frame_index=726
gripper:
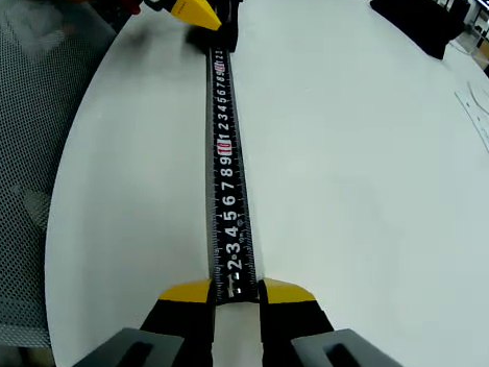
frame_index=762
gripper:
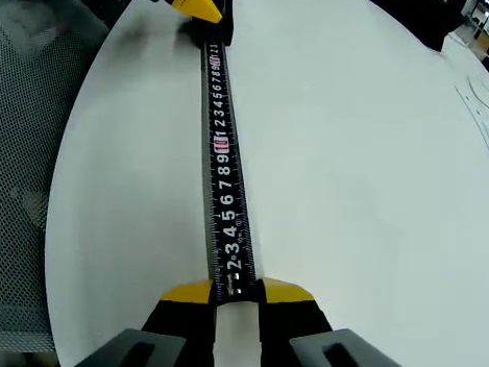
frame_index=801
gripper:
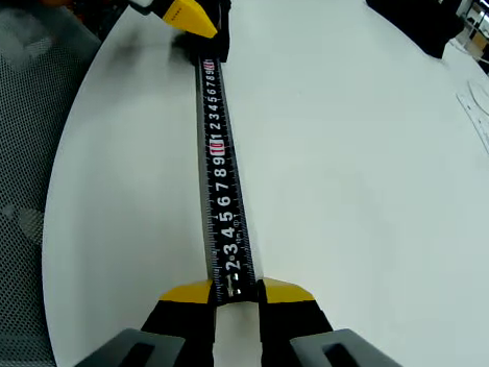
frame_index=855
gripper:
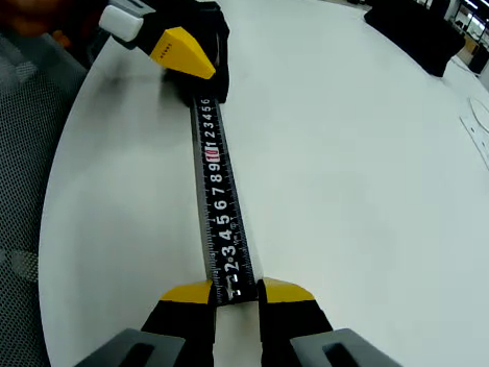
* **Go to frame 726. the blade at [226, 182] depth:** 13.9 centimeters
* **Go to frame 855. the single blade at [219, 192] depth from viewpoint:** 14.0 centimeters
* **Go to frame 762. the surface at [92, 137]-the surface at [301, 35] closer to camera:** The surface at [92, 137]
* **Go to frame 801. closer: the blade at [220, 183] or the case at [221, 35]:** The blade
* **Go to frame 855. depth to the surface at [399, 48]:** 32.7 centimeters
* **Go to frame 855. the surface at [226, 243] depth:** 12.5 centimeters
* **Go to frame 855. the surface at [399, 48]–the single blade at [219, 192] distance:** 50.4 centimeters
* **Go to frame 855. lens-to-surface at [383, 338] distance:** 10.9 centimeters
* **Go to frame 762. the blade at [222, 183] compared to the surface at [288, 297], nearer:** The surface at [288, 297]
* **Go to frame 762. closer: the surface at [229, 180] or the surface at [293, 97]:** The surface at [229, 180]
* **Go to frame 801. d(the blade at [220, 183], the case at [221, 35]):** 14.5 centimeters
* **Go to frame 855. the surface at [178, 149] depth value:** 17.1 centimeters
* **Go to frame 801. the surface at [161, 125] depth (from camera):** 17.3 centimeters
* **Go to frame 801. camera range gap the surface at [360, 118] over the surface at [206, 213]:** 5.4 centimeters
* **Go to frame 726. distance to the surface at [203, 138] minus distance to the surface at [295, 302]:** 8.9 centimeters
